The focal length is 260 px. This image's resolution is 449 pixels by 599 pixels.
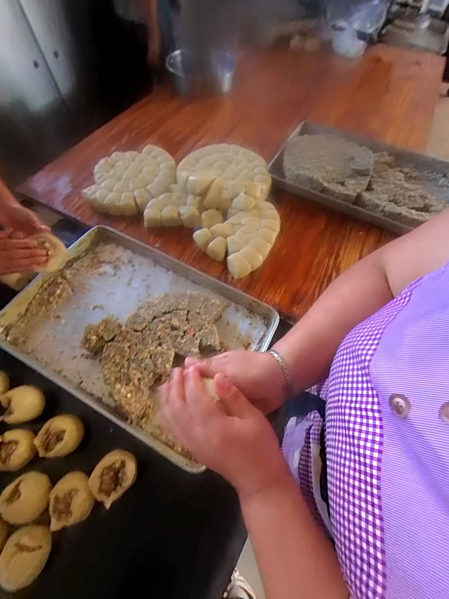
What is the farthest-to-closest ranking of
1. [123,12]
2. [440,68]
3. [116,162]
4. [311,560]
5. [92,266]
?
[440,68] > [123,12] > [116,162] > [92,266] > [311,560]

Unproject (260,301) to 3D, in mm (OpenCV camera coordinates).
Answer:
(94, 6, 673)

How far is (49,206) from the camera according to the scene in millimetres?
826

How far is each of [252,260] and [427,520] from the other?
61.4 centimetres

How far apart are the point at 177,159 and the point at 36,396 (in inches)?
45.64

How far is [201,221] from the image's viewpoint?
78.3 cm

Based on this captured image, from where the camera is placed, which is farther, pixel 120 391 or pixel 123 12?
pixel 123 12

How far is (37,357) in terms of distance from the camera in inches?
24.28

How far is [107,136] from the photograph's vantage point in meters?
1.16

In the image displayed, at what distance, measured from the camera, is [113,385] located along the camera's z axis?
555 millimetres

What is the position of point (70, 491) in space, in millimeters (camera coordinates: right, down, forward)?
(-279, 348, 467)

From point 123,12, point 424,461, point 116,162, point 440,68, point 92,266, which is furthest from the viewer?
point 440,68

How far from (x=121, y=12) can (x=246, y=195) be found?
1708mm

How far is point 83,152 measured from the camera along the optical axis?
1.21 metres

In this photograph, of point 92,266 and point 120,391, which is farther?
point 92,266

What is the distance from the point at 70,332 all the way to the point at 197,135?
3.448ft

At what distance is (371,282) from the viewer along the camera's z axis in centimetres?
33.0

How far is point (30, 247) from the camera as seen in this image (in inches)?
22.67

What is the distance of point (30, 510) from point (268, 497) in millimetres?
475

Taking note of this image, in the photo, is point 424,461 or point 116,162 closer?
point 424,461

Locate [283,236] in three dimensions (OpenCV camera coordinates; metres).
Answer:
(0.179, -0.191, 0.781)

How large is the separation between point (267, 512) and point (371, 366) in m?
0.17

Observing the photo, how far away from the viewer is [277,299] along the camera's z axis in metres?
0.69
